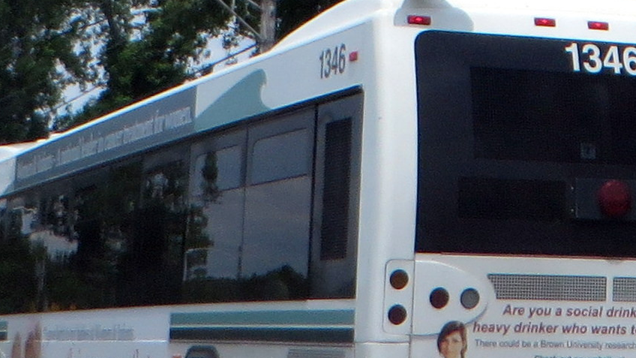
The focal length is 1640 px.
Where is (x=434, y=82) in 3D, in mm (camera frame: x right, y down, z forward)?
(592, -491, 8311)

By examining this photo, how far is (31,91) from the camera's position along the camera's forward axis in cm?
5400

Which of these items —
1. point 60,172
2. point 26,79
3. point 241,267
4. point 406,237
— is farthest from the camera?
point 26,79

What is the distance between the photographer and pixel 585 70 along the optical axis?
8584 mm

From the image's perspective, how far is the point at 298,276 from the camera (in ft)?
29.1

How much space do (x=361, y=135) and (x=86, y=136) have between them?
5.09 m

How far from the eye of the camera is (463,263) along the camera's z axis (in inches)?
323

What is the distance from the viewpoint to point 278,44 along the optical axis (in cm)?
976

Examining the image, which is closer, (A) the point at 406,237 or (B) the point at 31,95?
(A) the point at 406,237

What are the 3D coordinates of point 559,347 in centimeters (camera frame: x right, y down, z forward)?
(124, 87, 834)

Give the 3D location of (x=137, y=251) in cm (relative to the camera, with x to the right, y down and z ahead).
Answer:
(-127, 51, 1160)

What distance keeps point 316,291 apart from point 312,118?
97 cm

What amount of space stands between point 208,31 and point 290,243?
3160 cm

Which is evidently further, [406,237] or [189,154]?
[189,154]

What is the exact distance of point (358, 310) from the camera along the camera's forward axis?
26.6ft

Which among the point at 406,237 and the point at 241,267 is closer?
the point at 406,237

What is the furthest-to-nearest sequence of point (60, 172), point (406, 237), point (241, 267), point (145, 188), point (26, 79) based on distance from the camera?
1. point (26, 79)
2. point (60, 172)
3. point (145, 188)
4. point (241, 267)
5. point (406, 237)

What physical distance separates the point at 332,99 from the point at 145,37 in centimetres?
4151

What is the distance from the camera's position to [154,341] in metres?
11.1

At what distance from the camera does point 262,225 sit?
9.44m

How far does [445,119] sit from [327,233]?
2.88ft

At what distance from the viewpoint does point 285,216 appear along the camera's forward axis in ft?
29.9

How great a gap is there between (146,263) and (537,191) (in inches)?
150
